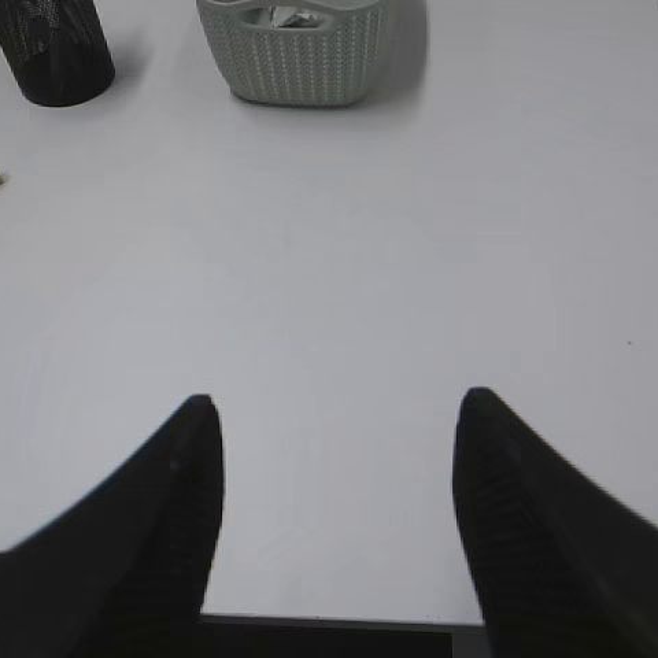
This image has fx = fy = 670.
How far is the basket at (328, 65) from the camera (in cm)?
50.1
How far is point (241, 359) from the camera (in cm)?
38.5
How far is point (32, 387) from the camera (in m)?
0.377
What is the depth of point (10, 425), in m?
0.362
